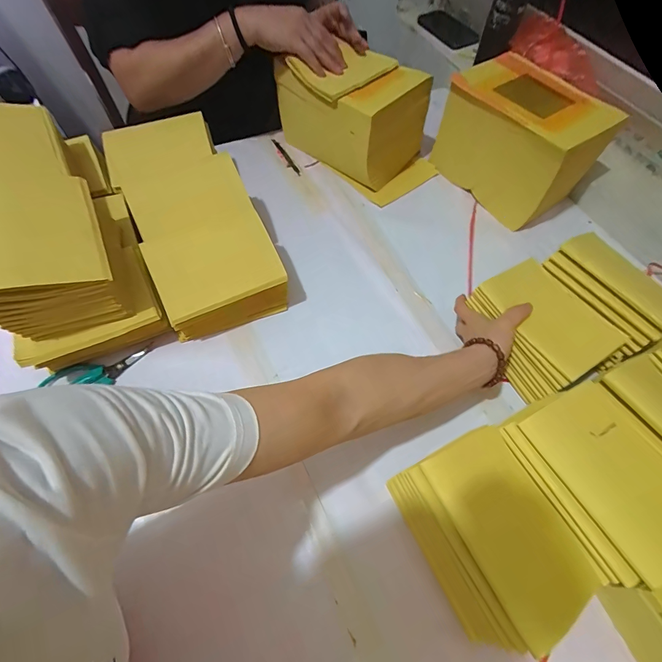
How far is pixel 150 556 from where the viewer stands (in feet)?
1.318

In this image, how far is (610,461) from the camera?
14.39 inches

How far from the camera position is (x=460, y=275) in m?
0.663

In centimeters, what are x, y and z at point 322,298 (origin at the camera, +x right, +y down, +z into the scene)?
(-1.8, -6.5, 71.6)

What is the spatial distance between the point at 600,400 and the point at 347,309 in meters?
0.435

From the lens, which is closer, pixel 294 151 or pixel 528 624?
pixel 528 624

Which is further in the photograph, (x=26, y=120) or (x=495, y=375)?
(x=26, y=120)

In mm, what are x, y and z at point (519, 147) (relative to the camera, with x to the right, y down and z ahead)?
(306, -298, 581)

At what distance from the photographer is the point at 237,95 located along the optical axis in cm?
68.0

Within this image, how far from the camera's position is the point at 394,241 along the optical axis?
690mm

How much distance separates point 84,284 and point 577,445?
1.814 ft

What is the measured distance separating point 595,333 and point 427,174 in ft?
1.416

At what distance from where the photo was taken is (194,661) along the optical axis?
1.214ft

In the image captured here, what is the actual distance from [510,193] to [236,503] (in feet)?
2.171

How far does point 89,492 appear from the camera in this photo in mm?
158

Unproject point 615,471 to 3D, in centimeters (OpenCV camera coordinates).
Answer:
(28.9, 14.3, 36.2)

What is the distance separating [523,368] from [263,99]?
67.8 cm

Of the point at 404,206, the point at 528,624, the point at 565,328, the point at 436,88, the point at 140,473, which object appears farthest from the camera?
the point at 436,88

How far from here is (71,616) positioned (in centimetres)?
15.9

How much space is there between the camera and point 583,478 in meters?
0.364

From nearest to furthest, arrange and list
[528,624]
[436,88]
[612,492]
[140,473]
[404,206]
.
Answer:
[140,473] < [528,624] < [612,492] < [404,206] < [436,88]

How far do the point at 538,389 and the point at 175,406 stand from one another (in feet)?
1.414

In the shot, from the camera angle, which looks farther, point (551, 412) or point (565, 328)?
point (565, 328)
